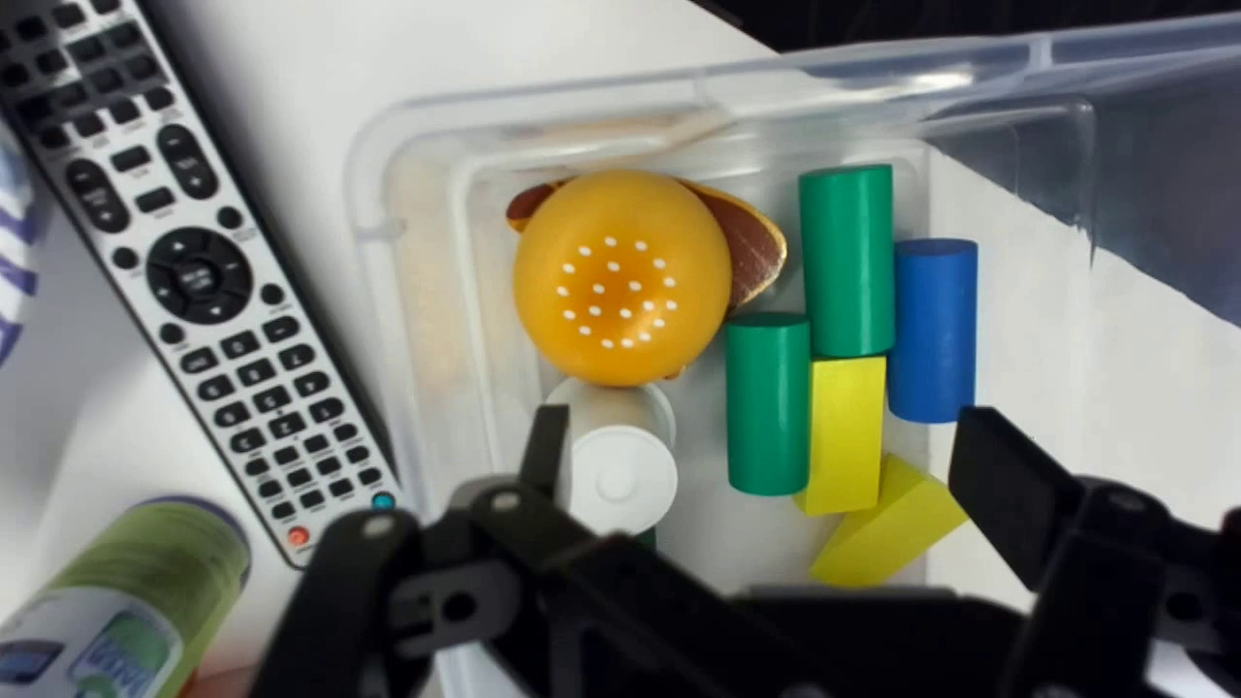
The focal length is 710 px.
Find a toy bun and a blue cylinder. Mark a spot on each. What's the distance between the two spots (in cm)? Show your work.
Toy bun: pixel (620, 282), depth ≈ 21.0 cm
Blue cylinder: pixel (934, 331), depth ≈ 23.8 cm
Gap in the image plane ≈ 10.5 cm
Depth gap = 23.8 - 21.0 = 2.8 cm
Distance = √(gap in the image plane² + depth gap²) = √(10.5² + 2.8²) = 10.9 cm
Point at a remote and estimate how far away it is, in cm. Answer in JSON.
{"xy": [199, 276], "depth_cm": 20.8}
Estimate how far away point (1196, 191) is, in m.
0.264
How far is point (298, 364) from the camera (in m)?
0.220
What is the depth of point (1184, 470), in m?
0.300
